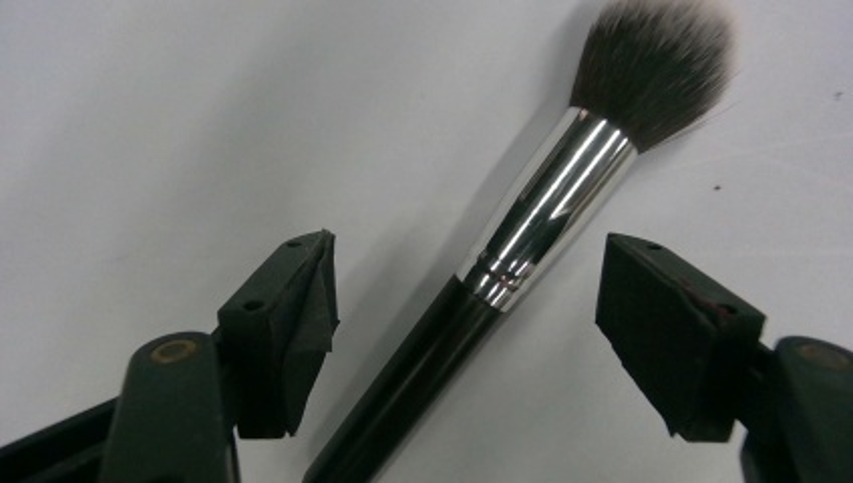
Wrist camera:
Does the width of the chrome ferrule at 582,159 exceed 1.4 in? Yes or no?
no
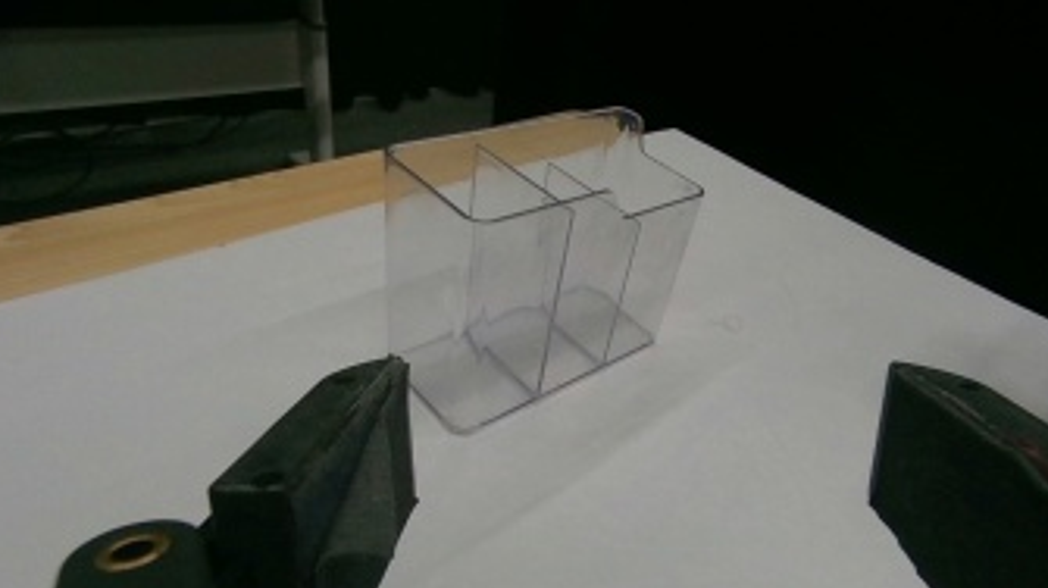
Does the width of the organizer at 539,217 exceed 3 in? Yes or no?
yes
